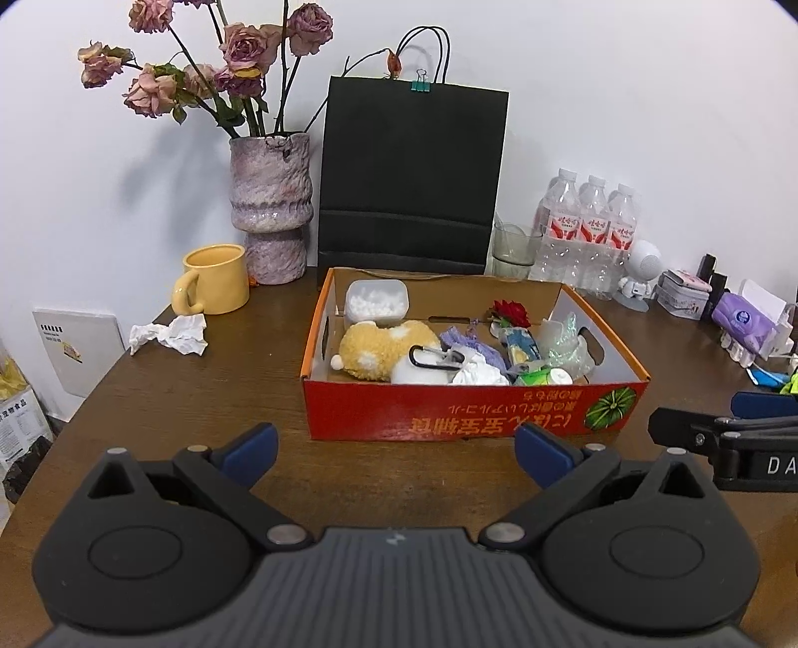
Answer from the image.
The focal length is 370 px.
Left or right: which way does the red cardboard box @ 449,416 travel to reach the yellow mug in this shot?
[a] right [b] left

b

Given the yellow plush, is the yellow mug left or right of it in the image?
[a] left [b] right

a

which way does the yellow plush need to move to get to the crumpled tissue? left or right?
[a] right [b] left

b

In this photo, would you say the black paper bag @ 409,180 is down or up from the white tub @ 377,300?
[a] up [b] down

a

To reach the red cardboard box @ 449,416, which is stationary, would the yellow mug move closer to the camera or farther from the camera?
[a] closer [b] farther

a

